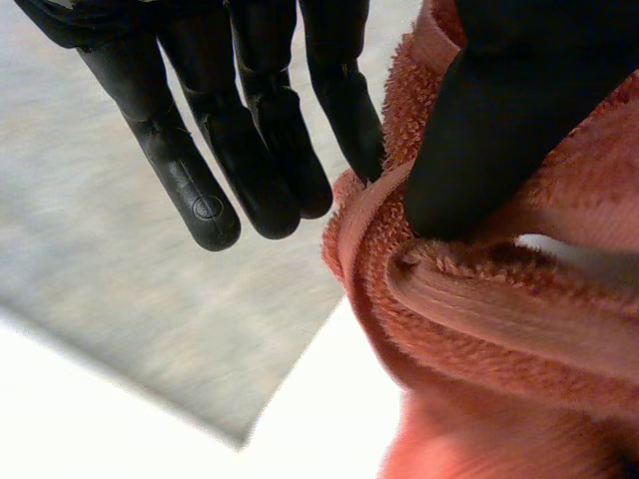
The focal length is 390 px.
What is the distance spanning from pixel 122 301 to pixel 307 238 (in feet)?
0.752

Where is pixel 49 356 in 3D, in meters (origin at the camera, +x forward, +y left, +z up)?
(0.421, 0.294, -0.124)

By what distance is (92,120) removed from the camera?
1.396 feet

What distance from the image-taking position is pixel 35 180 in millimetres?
427

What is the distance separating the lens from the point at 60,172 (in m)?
0.429

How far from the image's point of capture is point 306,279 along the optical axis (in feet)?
1.571

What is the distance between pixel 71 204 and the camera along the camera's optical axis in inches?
17.10

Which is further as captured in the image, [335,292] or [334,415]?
[335,292]

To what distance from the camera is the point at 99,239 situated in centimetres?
44.4

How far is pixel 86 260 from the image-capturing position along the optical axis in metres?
0.445

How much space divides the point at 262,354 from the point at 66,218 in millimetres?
275

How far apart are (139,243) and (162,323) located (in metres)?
0.099

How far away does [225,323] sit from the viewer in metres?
0.475

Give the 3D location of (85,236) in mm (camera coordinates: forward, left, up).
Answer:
(441, 266, 8)

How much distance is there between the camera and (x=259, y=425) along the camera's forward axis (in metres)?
0.484

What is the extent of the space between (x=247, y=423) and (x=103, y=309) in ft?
0.739

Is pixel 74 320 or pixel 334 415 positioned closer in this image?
pixel 334 415

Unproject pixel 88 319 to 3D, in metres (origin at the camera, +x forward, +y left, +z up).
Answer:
(0.455, 0.271, -0.090)

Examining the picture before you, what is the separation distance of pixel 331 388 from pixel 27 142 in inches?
16.31

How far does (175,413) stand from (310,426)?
0.673 feet
